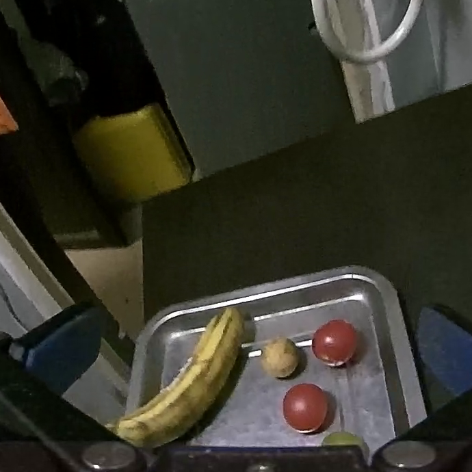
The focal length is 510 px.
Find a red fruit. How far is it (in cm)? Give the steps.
Position in the image: (336, 338)
Endpoints: (324, 363), (346, 320)
Size in the image = √((346 - 324)² + (363 - 320)²) = 48 px
True size ≈ 3.2 cm
Depth = focal length · true size / size in the image = 510 · 3.2 / 48 = 34.0 cm
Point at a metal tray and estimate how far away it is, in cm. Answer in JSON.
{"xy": [377, 403], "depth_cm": 31.2}
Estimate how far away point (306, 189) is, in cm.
51.2
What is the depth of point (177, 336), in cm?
41.0
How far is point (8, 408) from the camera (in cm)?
6.4
